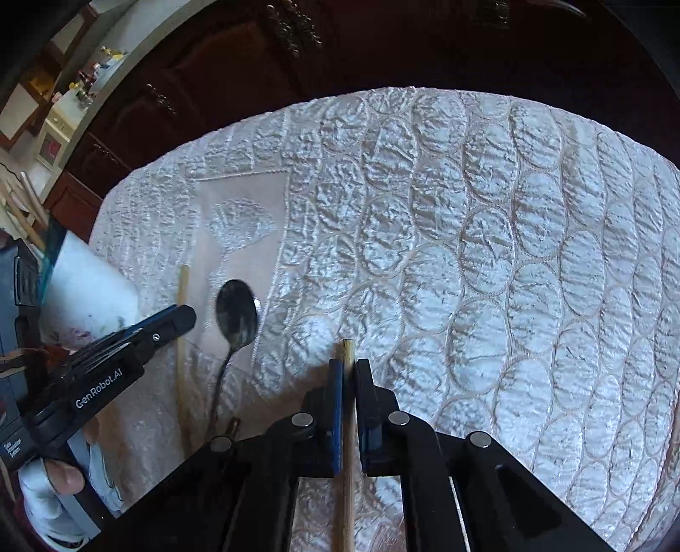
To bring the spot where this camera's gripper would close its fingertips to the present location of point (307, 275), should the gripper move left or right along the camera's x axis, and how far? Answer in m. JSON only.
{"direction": "left", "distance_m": 0.021}

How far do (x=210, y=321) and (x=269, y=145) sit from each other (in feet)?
0.415

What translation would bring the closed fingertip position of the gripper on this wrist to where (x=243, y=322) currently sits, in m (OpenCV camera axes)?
(-0.059, -0.025, 0.017)

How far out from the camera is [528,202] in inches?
3.92

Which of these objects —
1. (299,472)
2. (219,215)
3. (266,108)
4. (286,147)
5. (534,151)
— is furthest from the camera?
(266,108)

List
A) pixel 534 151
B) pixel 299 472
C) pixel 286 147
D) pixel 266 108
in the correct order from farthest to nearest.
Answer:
pixel 266 108
pixel 286 147
pixel 534 151
pixel 299 472

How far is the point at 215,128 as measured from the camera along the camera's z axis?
1.834 feet

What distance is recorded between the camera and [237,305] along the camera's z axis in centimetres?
14.6

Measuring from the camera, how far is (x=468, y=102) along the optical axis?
99mm

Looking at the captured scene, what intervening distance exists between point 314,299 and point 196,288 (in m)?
0.102

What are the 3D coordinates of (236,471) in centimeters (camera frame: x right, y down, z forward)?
(-3.1, 5.0, 6.1)

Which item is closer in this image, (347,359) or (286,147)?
(347,359)

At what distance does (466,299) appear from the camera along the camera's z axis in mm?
117

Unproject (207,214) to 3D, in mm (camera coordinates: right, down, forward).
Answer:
(-112, -73, 188)

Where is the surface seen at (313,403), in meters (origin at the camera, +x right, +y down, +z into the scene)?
(-0.010, 0.037, 0.090)

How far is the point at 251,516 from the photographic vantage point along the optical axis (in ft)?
0.135

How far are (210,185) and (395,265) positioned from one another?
0.530ft

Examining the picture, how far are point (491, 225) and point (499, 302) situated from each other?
0.038 m

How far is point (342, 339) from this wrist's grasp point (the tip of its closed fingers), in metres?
0.018

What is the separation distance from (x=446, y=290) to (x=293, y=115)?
0.478 feet

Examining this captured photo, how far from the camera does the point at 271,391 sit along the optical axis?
0.135m

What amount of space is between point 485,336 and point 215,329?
159 mm

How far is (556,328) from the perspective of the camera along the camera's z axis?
3.76 inches

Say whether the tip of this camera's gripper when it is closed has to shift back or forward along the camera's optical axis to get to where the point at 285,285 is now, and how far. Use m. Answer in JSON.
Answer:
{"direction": "forward", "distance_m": 0.022}

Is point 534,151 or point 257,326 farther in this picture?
point 257,326

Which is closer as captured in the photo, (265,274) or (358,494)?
(358,494)

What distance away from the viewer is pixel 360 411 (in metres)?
0.083
